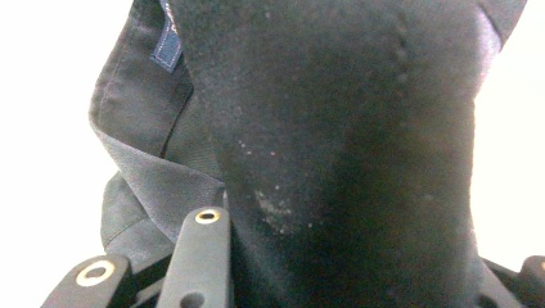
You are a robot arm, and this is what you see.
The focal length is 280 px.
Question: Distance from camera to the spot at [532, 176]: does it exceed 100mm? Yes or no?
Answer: yes

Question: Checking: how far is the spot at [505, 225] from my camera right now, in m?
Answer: 0.232m

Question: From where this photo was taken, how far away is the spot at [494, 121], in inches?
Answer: 10.8in

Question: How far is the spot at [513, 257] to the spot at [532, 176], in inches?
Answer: 3.2in

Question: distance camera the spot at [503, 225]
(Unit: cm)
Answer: 23.2cm

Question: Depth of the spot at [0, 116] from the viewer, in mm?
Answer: 242mm

